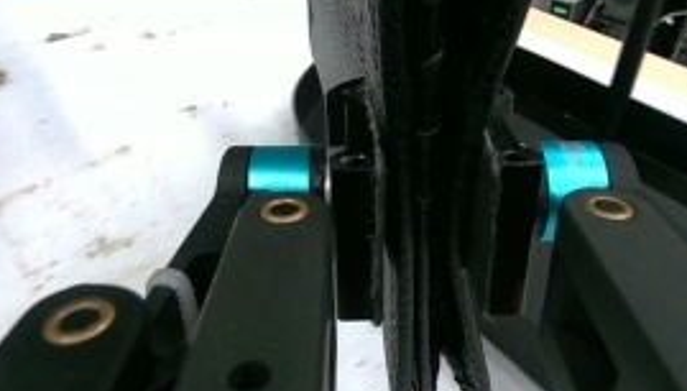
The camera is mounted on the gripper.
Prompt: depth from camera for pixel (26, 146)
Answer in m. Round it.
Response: Depth: 0.33 meters.

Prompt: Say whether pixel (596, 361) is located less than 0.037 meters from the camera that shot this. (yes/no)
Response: No

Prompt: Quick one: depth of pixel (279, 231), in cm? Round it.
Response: Roughly 7 centimeters.

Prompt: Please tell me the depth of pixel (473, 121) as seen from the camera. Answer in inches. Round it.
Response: Estimated at 3 inches.

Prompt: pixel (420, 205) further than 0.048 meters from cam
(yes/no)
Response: Yes

